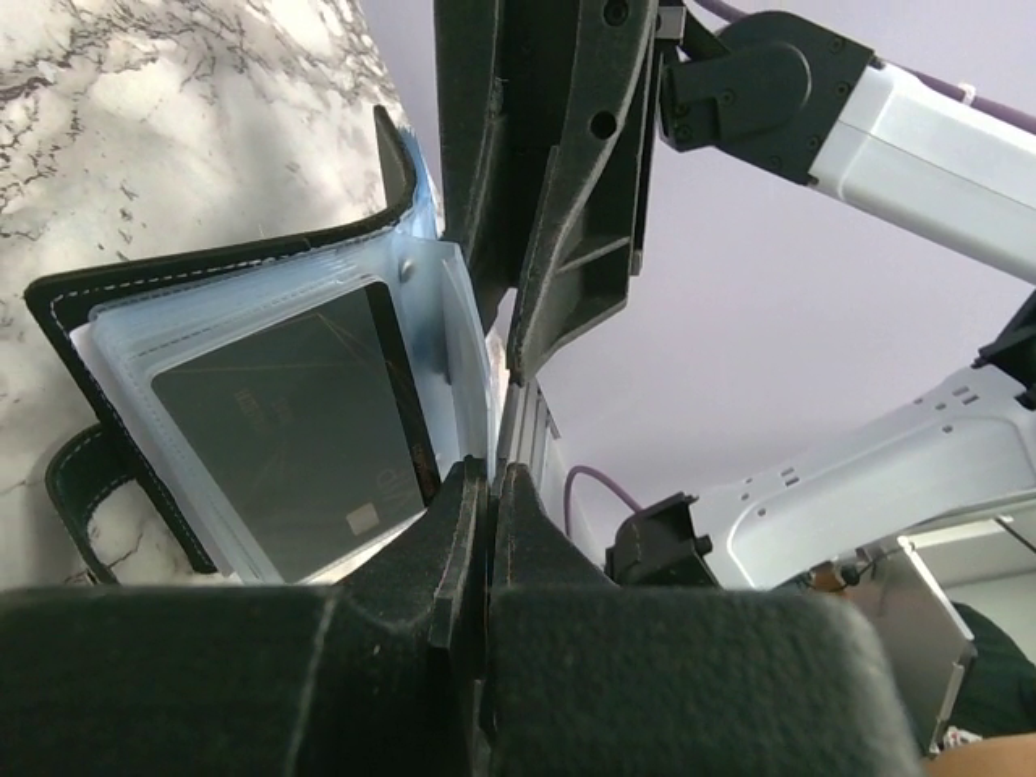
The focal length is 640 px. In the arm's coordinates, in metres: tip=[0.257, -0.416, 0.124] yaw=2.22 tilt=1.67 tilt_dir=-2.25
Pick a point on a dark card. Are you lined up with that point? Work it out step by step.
Dark card: at (300, 413)
Where the gripper would land if lowered straight down: (245, 551)
Offset right in the image ~ -0.024 m (as if seen from straight overhead; perspective puts the point's pixel right of the landing spot)
Offset up in the image ~ 0.016 m
Image right, in the arm's axes = (cos(yaw), sin(yaw)) = (cos(2.22), sin(2.22)) = (-0.605, 0.797)
Image up, in the arm's axes = (-sin(yaw), cos(yaw)) = (-0.797, -0.605)
Move = offset right * image right + offset up * image up = -0.024 * (-0.605, 0.797) + 0.016 * (-0.797, -0.605) = (0.002, -0.029) m
New position = tip + move = (0.257, -0.416) + (0.002, -0.029) = (0.259, -0.445) m
Distance to move = sqrt(0.002**2 + (-0.029)**2) = 0.029 m
Lined up (within 0.02 m)? 0.029 >= 0.02, so no
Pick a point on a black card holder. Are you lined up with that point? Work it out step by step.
Black card holder: at (102, 457)
Where the gripper would land if lowered straight down: (245, 551)
Offset right in the image ~ -0.030 m
Offset up in the image ~ 0.020 m
Image right, in the arm's axes = (cos(yaw), sin(yaw)) = (cos(2.22), sin(2.22)) = (-0.605, 0.797)
Image up, in the arm's axes = (-sin(yaw), cos(yaw)) = (-0.797, -0.605)
Move = offset right * image right + offset up * image up = -0.030 * (-0.605, 0.797) + 0.020 * (-0.797, -0.605) = (0.002, -0.036) m
New position = tip + move = (0.257, -0.416) + (0.002, -0.036) = (0.259, -0.452) m
Distance to move = sqrt(0.002**2 + (-0.036)**2) = 0.036 m
Lined up (within 0.02 m)? 0.036 >= 0.02, so no
